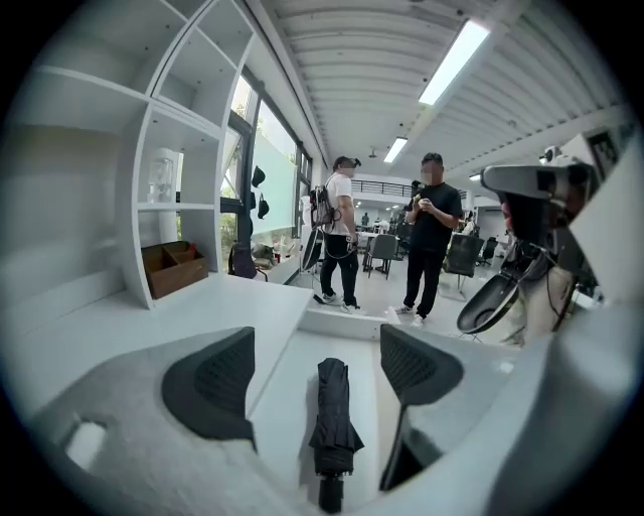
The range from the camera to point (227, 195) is 128.4cm.
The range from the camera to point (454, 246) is 190.0cm.
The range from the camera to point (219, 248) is 49.9cm.
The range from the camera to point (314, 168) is 361.7cm.
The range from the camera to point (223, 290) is 41.3cm.
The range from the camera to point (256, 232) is 180.8cm.
